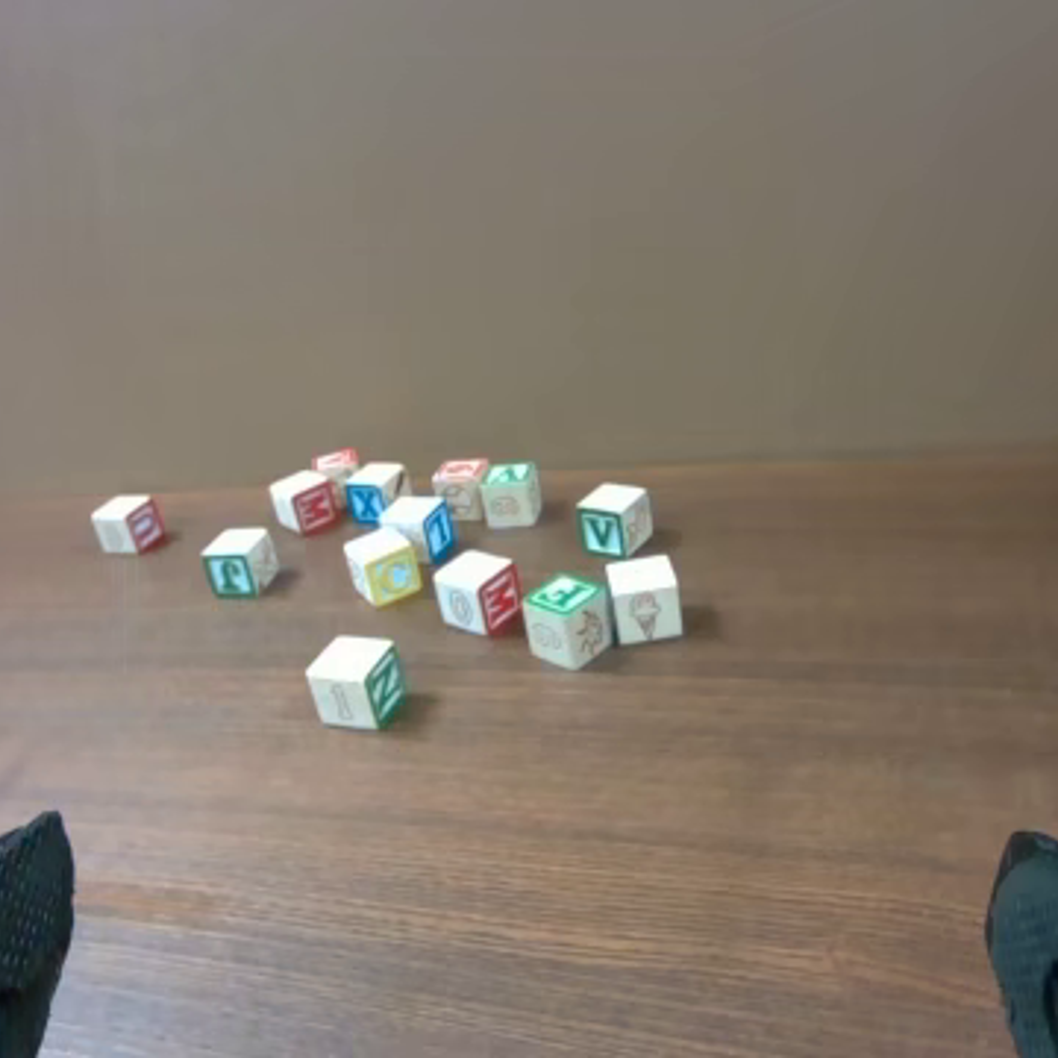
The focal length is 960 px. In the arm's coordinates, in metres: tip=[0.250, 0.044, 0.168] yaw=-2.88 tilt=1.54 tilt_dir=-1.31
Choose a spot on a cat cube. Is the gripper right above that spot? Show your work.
Cat cube: pixel (477, 583)
Going straight down, the gripper lands: below the picture
Error right in the picture ~ -0.053 m
Error up in the picture ~ 0.337 m
Picture right, in the arm's axes = (cos(yaw), sin(yaw)) = (cos(-2.88), sin(-2.88)) = (-0.966, -0.259)
Picture up, in the arm's axes = (-sin(yaw), cos(yaw)) = (0.259, -0.966)
Move = error right * picture right + error up * picture up = -0.053 * (-0.966, -0.259) + 0.337 * (0.259, -0.966) = (0.138, -0.312) m
New position = tip + move = (0.250, 0.044) + (0.138, -0.312) = (0.388, -0.268) m
Length of the move = sqrt(0.138**2 + (-0.312)**2) = 0.341 m
Lined up (within 0.02 m)? 0.341 >= 0.02, so no
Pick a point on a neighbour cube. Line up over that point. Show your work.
Neighbour cube: pixel (615, 509)
Going straight down, the gripper lands: below the picture
Error right in the picture ~ 0.020 m
Error up in the picture ~ 0.397 m
Picture right, in the arm's axes = (cos(yaw), sin(yaw)) = (cos(-2.88), sin(-2.88)) = (-0.966, -0.259)
Picture up, in the arm's axes = (-sin(yaw), cos(yaw)) = (0.259, -0.966)
Move = error right * picture right + error up * picture up = 0.020 * (-0.966, -0.259) + 0.397 * (0.259, -0.966) = (0.084, -0.389) m
New position = tip + move = (0.250, 0.044) + (0.084, -0.389) = (0.334, -0.345) m
Length of the move = sqrt(0.084**2 + (-0.389)**2) = 0.398 m
Lined up to begin with (within 0.02 m)? 0.398 >= 0.02, so no
